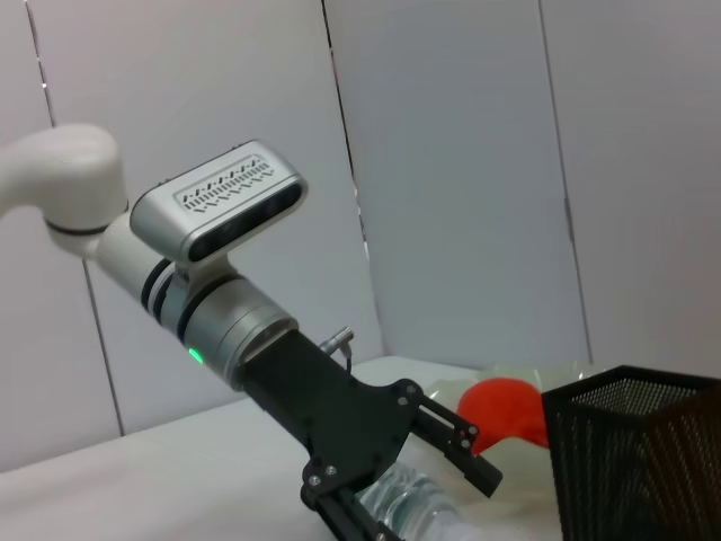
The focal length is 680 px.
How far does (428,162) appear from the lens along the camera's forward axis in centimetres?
90.2

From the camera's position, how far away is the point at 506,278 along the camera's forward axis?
82.4cm

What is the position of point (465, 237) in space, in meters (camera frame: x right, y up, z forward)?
(0.125, 0.044, 0.870)

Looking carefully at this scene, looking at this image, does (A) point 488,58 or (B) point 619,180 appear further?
(A) point 488,58

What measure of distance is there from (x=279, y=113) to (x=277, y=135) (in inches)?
1.30

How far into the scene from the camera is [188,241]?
366mm

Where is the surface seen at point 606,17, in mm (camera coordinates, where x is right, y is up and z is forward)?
(220, 234, 635)

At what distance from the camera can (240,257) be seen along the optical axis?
97.7 cm

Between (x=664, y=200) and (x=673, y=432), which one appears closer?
(x=673, y=432)

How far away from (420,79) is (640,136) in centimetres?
33.1

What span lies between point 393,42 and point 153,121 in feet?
1.10

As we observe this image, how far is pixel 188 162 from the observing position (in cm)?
93.7

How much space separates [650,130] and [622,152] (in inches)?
1.42

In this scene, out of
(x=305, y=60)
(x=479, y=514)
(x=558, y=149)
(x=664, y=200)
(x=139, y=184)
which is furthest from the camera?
(x=305, y=60)

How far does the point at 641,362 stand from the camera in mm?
685

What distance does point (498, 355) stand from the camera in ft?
2.84

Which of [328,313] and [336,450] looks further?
[328,313]

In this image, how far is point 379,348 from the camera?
1.09m

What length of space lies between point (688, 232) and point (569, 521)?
1.052 feet

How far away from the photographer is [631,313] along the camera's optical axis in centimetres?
68.2

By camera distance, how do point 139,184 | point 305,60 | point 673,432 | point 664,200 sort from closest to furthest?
point 673,432
point 664,200
point 139,184
point 305,60

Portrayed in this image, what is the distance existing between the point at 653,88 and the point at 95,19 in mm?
675

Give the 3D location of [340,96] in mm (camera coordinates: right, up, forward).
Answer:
(-42, 268, 1043)
